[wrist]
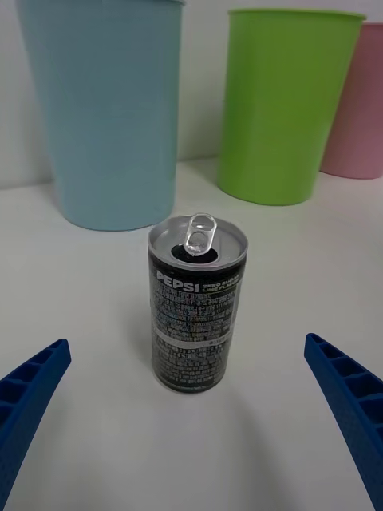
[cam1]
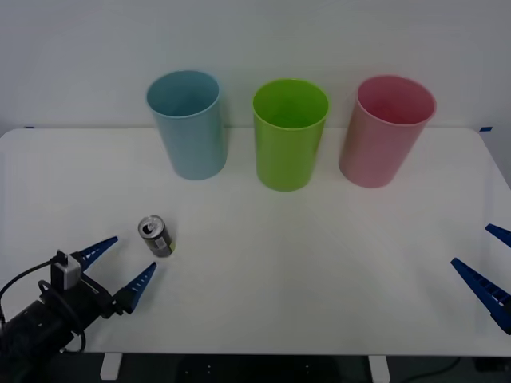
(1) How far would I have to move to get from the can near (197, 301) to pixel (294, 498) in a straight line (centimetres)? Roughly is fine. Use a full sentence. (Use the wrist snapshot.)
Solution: From the can near (197, 301) to pixel (294, 498) it is 10 cm.
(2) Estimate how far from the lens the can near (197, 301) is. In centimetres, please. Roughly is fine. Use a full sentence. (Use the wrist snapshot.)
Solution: From the lens, the can near (197, 301) is about 16 cm away.
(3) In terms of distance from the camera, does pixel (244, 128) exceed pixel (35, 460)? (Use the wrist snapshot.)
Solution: yep
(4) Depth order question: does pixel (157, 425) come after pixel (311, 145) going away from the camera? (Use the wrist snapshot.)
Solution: nope
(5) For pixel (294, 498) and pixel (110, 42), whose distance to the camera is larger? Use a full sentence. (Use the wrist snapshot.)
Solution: Depth comparison of pixel (294, 498) and pixel (110, 42): the farther is pixel (110, 42).
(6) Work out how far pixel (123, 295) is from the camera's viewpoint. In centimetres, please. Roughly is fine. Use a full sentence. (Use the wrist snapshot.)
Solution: The distance between the lens and pixel (123, 295) is 27 cm.
